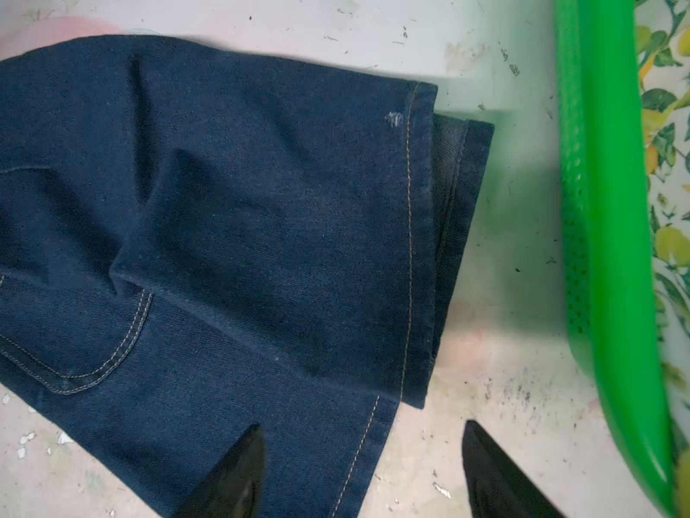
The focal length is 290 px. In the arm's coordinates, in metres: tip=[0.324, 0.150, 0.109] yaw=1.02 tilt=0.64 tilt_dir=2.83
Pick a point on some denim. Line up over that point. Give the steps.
Denim: at (206, 201)
Where the gripper would land: (374, 389)
Error right in the image ≈ -0.100 m
Error up in the image ≈ 0.100 m
Image right, in the arm's axes = (cos(yaw), sin(yaw)) = (cos(1.02), sin(1.02)) = (0.523, 0.852)
Image up, in the arm's axes = (-sin(yaw), cos(yaw)) = (-0.852, 0.523)
Move = error right × image right + error up × image up = -0.100 × (0.523, 0.852) + 0.100 × (-0.852, 0.523) = (-0.138, -0.033) m
Goal = tip + move = (0.324, 0.150) + (-0.138, -0.033) = (0.186, 0.117) m
Length of the move = √((-0.138)² + (-0.033)²) = 0.142 m
Lined up to begin with (within 0.02 m)? 0.142 ≥ 0.02, so no
